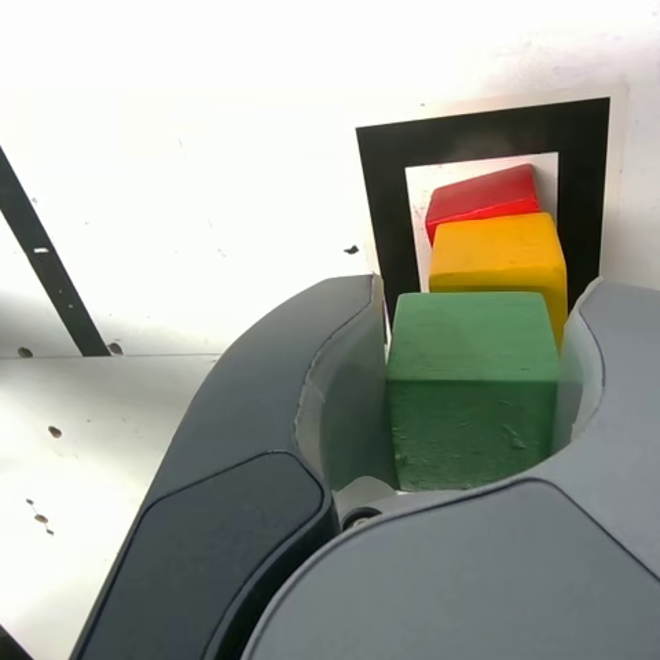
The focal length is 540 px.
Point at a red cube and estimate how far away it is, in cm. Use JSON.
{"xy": [480, 195], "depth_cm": 20.0}
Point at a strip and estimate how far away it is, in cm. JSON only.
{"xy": [22, 227], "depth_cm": 27.3}
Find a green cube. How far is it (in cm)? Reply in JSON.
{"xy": [472, 391], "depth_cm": 11.5}
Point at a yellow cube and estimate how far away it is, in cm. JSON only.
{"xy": [498, 256], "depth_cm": 16.5}
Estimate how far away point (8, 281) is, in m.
0.295
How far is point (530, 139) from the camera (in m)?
0.209
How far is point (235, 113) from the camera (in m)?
0.223
